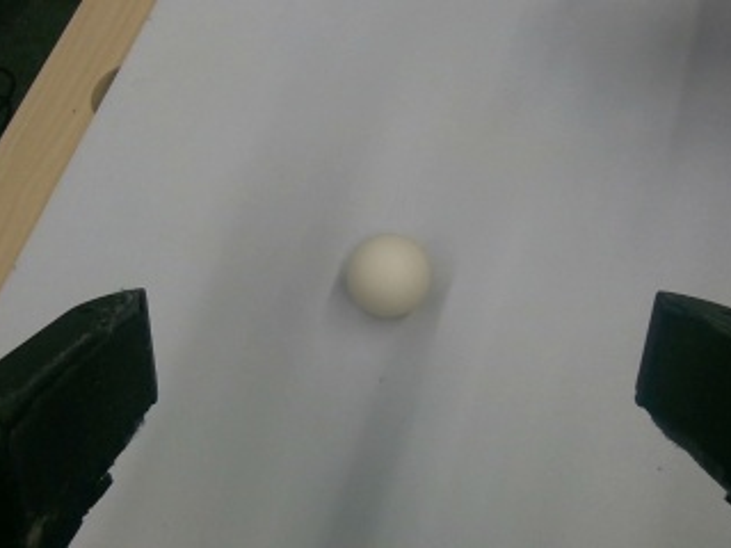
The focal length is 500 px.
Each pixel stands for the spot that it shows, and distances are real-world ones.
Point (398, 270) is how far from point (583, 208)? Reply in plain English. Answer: About 110 mm.
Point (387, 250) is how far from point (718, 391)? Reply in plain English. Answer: About 165 mm.
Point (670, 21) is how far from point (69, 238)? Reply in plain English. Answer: About 385 mm.
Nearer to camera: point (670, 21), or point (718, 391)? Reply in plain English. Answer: Point (718, 391) is nearer.
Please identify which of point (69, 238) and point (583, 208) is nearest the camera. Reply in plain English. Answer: Point (583, 208), I think.
